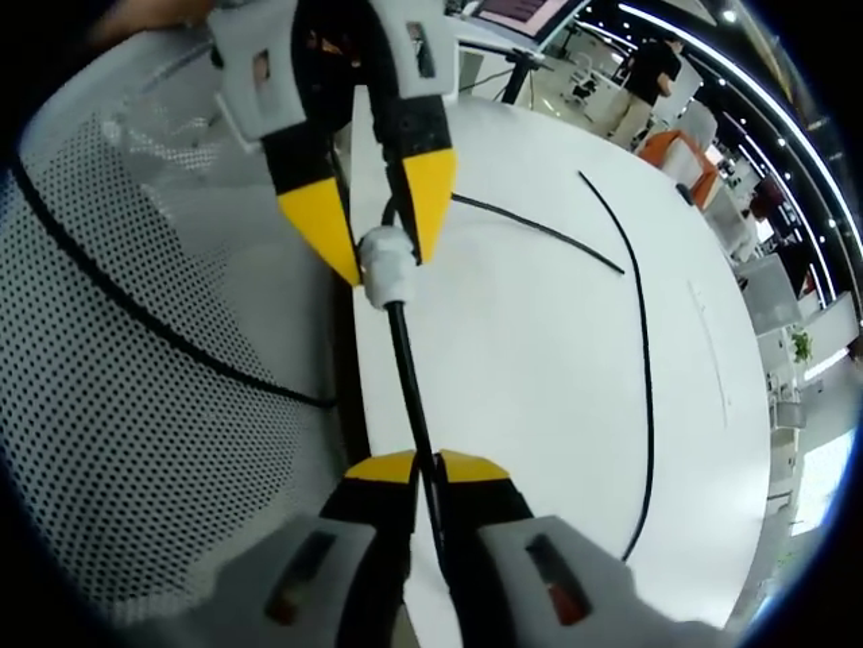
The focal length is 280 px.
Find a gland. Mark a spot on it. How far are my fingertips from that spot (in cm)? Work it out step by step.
Where the fingertips would meet: at (441, 456), depth ≈ 12.5 cm
Gland: at (384, 265), depth ≈ 10.0 cm
Forward = object depth - fingertip depth = 10.0 - 12.5 = -2.5 cm
Right of the fingertips ≈ -2.1 cm
Down from the fingertips ≈ -8.4 cm
Total distance = √(forward² + right² + down²) = √((-2.5)² + (-2.1)² + (-8.4)²) = 9.0 cm
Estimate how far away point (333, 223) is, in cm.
9.1
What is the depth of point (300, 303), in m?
0.20
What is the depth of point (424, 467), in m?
0.11
